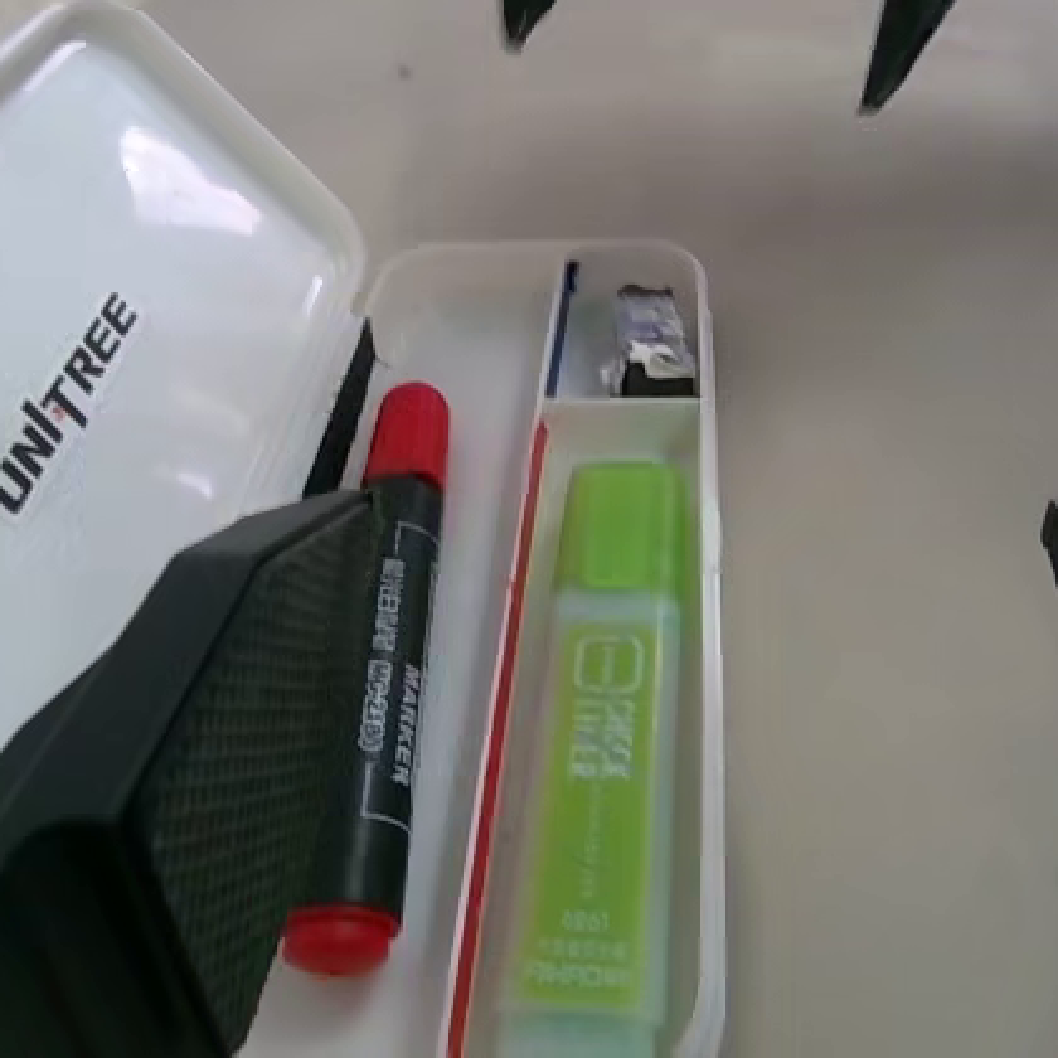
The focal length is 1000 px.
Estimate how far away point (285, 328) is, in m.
0.210
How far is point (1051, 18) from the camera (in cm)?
36.0
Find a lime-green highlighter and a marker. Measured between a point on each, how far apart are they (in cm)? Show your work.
Lime-green highlighter: at (585, 971), depth ≈ 14.5 cm
Marker: at (343, 925), depth ≈ 15.0 cm
Difference across the image ≈ 3.7 cm
Depth difference = 15.0 − 14.5 = 0.5 cm
Straight-line distance = √(difference across the image² + depth difference²) = √(3.7² + 0.5²) = 3.7 cm
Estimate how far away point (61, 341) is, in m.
0.163
